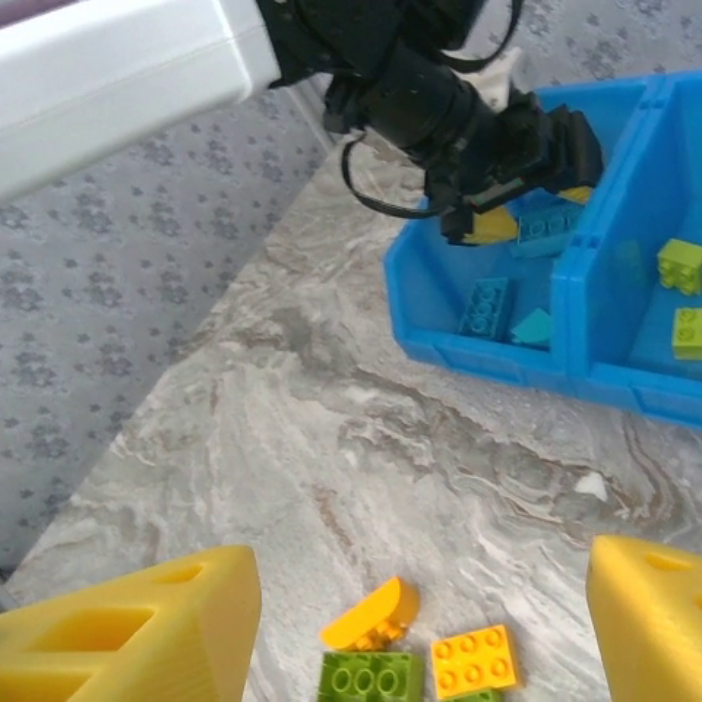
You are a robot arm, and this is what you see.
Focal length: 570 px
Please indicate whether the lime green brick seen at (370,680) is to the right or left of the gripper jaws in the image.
left

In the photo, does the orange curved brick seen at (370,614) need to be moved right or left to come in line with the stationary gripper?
right

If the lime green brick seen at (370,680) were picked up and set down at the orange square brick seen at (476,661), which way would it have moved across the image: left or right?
right

